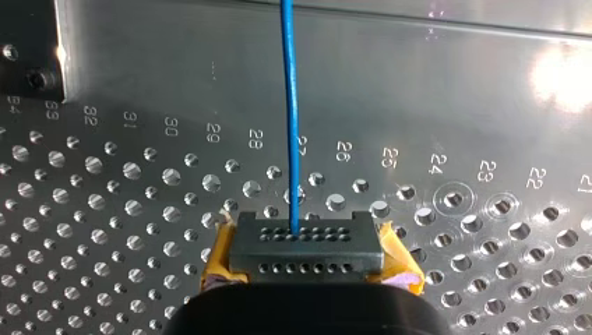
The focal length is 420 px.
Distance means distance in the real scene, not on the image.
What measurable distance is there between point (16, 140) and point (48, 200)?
3.3cm

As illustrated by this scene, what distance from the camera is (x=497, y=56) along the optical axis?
0.161m

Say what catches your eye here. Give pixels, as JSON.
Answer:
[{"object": "blue cable", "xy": [291, 105]}]

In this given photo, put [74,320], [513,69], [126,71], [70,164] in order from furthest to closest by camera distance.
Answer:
[74,320], [70,164], [126,71], [513,69]

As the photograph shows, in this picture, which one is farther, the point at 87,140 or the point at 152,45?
the point at 87,140

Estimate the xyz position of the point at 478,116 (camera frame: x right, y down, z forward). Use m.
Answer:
(0.073, -0.025, 0.170)

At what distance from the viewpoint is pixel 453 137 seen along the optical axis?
17.4 cm

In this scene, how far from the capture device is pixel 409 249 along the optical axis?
195 millimetres

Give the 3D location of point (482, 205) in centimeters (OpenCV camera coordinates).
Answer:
(8.0, 1.1, 18.2)

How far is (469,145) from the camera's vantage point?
0.573 ft

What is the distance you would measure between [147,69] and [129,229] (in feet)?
0.273

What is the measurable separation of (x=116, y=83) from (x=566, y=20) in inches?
7.25

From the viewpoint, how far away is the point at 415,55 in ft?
0.545

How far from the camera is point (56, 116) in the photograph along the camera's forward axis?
7.93 inches

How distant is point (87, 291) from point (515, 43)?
9.54 inches

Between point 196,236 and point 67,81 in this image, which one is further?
point 196,236

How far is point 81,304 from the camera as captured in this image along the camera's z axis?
24.0cm

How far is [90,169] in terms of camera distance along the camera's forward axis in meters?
0.209
